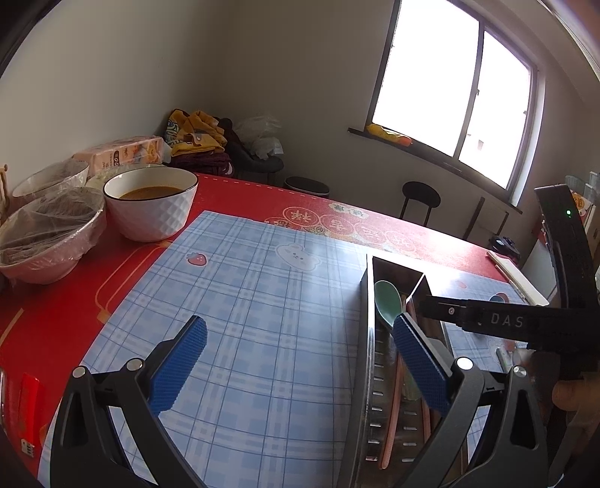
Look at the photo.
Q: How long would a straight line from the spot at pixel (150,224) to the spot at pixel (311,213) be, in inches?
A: About 12.2in
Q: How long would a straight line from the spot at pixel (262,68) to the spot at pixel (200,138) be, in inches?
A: About 24.5in
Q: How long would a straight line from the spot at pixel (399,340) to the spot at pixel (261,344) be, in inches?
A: About 5.3in
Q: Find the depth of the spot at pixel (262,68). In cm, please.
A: About 92.7cm
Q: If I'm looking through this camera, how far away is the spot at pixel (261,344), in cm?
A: About 19.5cm
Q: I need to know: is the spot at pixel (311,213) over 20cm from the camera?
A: Yep
